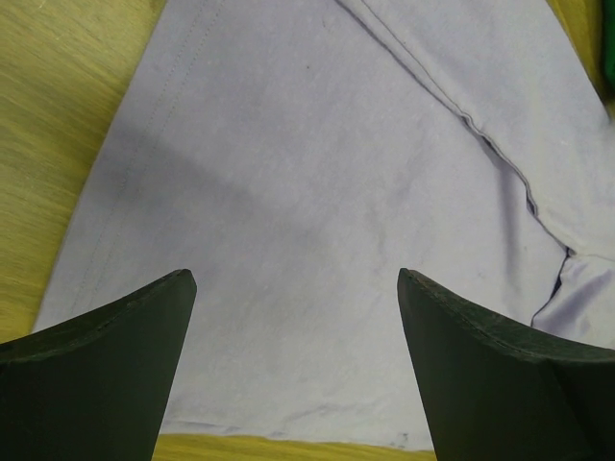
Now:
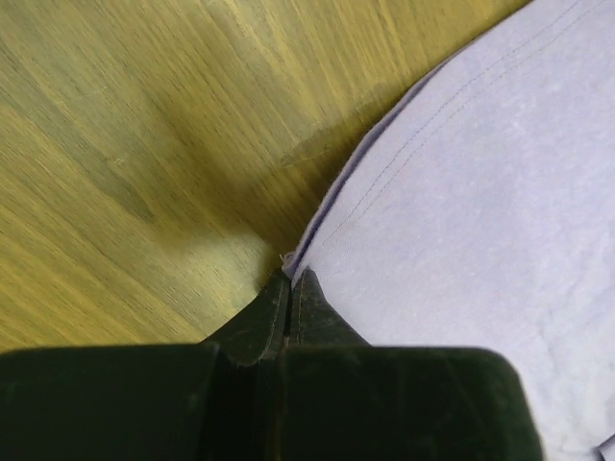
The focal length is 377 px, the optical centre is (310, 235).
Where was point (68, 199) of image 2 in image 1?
out of view
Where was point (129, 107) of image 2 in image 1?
out of view
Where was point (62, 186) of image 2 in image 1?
out of view
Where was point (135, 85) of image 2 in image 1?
out of view
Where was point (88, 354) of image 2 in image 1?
on the gripper
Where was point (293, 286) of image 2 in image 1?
on the gripper
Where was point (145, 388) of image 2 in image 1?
on the gripper
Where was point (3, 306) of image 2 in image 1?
out of view
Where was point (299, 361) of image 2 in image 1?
on the gripper
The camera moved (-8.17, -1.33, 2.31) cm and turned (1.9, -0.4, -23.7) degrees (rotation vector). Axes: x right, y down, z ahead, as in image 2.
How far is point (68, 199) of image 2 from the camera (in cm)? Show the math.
Match in image 1: out of view, so can't triangulate
Estimated depth ≈ 13.5 cm
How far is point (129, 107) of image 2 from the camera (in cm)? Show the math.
Match in image 1: out of view, so can't triangulate
Estimated depth ≈ 12.7 cm
